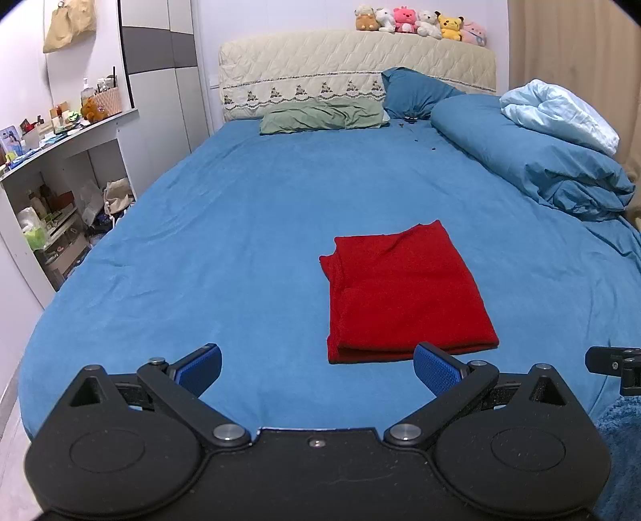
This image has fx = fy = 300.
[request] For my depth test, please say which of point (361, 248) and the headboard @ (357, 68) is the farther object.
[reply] the headboard @ (357, 68)
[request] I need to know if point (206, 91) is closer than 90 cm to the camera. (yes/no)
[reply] no
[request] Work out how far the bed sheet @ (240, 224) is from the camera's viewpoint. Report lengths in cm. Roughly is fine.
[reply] 64 cm
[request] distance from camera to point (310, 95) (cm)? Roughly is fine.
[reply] 154 cm
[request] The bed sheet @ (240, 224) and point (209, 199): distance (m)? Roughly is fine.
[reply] 0.20 m
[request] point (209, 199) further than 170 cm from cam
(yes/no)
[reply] no
